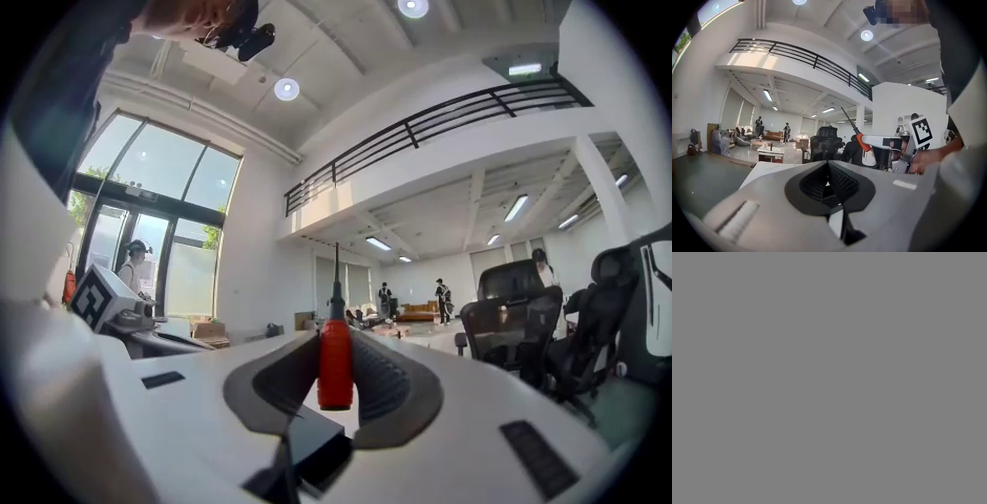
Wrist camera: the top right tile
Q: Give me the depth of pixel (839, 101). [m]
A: 3.62 m
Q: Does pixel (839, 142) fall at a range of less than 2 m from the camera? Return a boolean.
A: true
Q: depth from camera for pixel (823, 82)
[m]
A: 2.05 m
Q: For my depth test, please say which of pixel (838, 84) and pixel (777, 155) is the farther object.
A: pixel (838, 84)
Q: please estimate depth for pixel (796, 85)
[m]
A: 2.49 m
